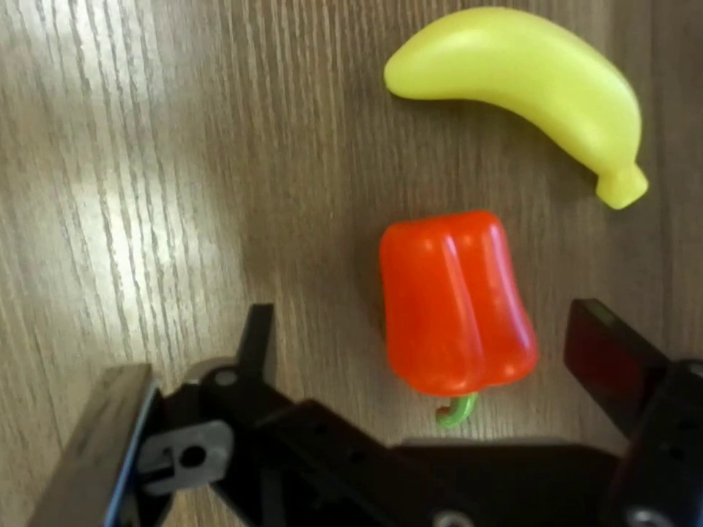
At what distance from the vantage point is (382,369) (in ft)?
0.71

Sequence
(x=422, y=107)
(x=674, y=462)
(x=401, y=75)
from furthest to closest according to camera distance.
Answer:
1. (x=422, y=107)
2. (x=401, y=75)
3. (x=674, y=462)

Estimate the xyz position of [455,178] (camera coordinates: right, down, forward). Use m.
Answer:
(0.039, -0.032, 0.203)

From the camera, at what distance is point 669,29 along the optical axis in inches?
7.88

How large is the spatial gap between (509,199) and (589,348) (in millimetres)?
75

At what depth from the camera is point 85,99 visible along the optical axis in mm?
181

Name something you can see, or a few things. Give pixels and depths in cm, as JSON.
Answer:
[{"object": "yellow banana", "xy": [518, 66], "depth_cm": 16.6}]

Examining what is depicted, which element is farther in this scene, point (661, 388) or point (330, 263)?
point (330, 263)

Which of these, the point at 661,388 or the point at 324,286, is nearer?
the point at 661,388

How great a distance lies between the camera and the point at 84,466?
0.09m

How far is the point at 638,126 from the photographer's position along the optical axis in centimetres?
18.1

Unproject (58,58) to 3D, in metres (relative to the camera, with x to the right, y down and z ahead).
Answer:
(-0.099, -0.069, 0.177)

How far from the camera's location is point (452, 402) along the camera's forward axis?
0.702 feet

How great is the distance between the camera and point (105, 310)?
198 mm

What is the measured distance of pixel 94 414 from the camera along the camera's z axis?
99 millimetres

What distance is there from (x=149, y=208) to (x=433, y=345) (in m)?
0.11

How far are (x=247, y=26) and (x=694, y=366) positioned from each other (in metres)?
0.16

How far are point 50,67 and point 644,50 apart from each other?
21.0cm
